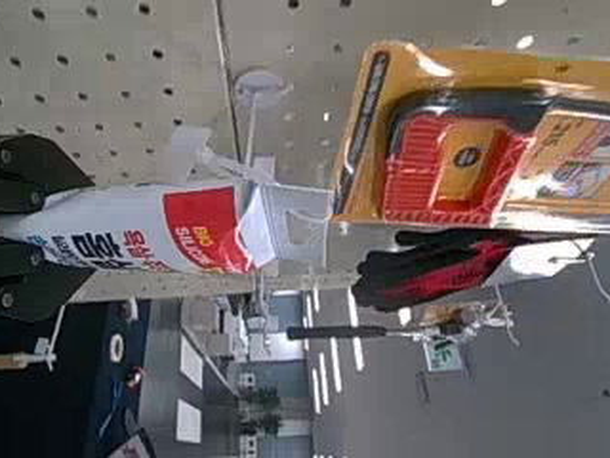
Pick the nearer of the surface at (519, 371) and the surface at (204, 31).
The surface at (204, 31)
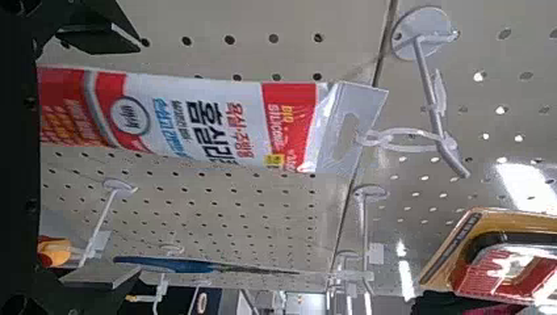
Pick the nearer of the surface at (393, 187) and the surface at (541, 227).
The surface at (541, 227)
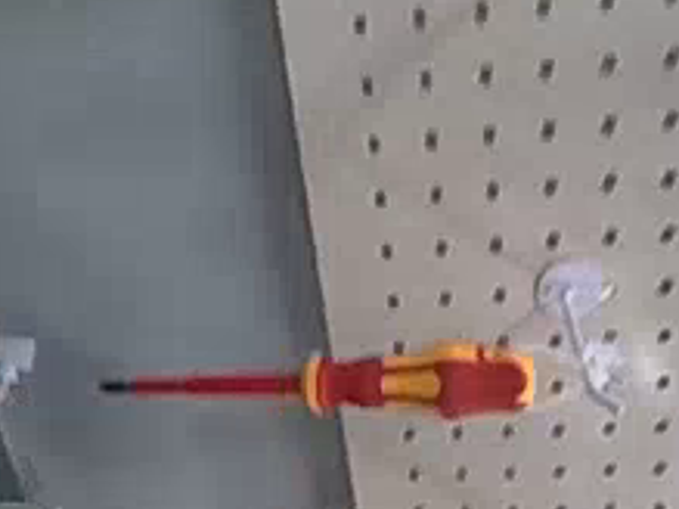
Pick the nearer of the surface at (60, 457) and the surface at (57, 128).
The surface at (57, 128)
